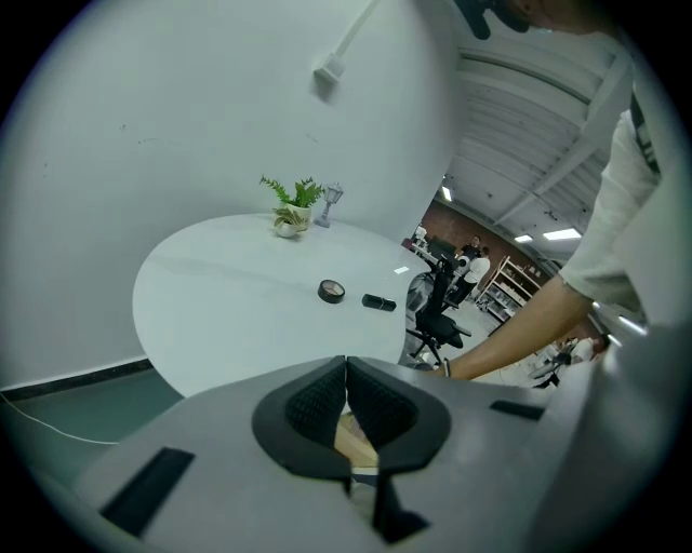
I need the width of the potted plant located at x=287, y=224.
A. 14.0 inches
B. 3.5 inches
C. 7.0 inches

B

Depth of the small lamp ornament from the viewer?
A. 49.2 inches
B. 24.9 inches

B

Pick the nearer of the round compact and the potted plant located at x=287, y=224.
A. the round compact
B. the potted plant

A

